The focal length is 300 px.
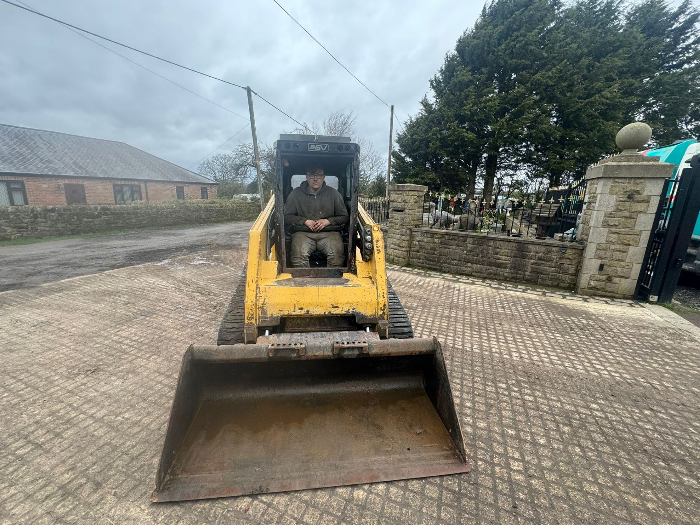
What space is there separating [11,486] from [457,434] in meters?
2.97

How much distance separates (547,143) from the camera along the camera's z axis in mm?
16922

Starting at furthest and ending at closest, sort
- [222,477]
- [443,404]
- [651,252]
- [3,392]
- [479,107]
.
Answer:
[479,107] > [651,252] > [3,392] > [443,404] > [222,477]

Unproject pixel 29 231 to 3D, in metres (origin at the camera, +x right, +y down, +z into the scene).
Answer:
(-13.78, -1.33, 12.64)

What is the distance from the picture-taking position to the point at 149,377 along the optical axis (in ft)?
10.2

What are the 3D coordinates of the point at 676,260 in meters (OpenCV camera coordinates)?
(5.75, -0.04, 5.36)

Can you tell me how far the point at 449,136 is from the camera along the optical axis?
686 inches

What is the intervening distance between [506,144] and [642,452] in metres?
17.8

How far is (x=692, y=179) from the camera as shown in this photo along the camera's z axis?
16.5ft

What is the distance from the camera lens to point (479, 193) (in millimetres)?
20528

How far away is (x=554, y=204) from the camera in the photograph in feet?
25.6

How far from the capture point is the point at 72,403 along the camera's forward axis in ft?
8.92

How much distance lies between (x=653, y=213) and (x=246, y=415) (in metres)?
7.27

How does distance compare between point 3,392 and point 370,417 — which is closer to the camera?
point 370,417

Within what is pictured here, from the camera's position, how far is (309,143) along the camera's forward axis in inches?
125

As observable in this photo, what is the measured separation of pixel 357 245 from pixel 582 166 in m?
20.0

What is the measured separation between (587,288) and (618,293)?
531 mm

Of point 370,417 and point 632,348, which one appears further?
point 632,348

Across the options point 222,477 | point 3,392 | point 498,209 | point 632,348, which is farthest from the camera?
point 498,209

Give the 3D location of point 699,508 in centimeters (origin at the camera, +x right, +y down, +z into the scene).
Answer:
(222, 157, 196)

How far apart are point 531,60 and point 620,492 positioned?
20565mm

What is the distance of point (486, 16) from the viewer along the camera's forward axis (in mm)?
17857

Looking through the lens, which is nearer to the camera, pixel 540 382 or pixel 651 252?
pixel 540 382
